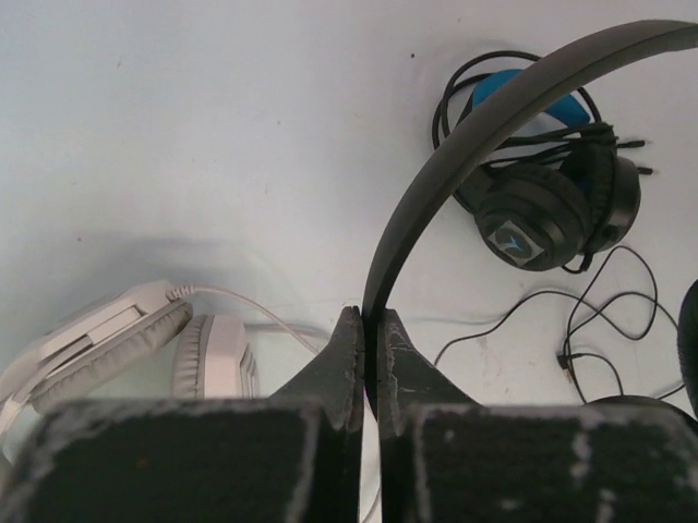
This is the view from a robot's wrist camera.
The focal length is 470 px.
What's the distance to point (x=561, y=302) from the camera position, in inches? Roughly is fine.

18

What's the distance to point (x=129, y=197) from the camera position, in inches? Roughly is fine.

17

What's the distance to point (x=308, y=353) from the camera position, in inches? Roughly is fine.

16

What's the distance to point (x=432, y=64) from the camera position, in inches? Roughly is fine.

19

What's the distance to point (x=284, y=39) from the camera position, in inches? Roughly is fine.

18

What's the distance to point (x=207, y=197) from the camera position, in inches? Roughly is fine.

17

